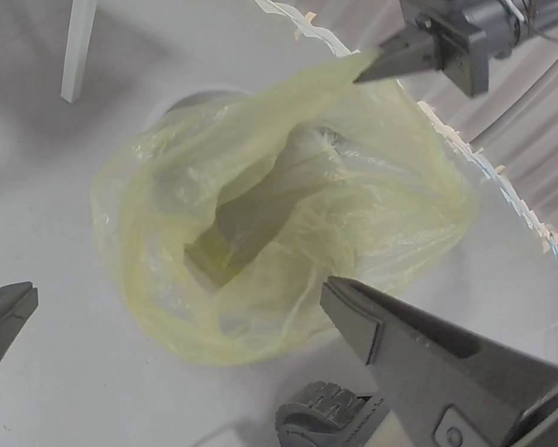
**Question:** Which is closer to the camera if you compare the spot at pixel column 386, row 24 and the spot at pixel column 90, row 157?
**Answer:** The spot at pixel column 90, row 157

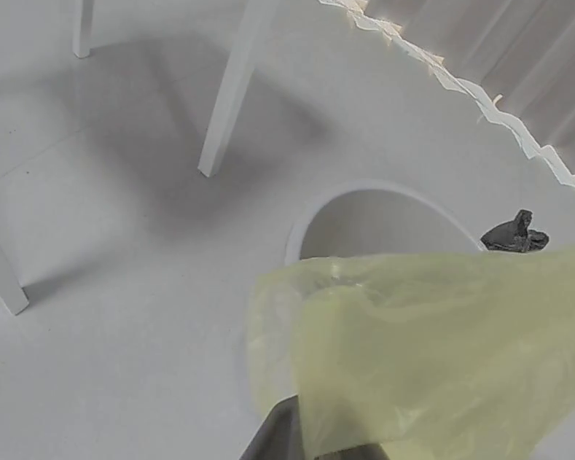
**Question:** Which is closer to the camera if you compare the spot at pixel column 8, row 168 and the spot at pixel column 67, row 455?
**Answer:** The spot at pixel column 67, row 455

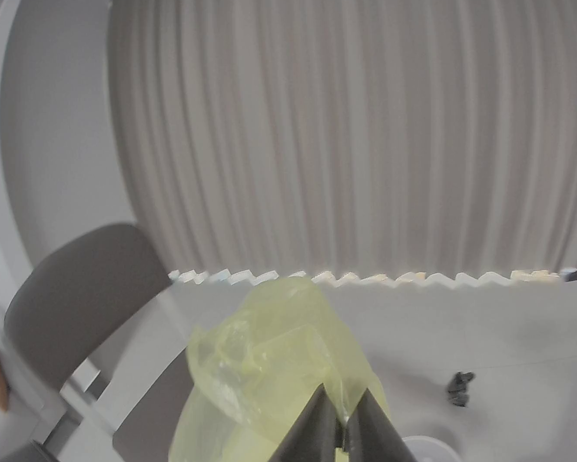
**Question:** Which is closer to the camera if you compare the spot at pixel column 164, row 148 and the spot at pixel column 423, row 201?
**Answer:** The spot at pixel column 423, row 201

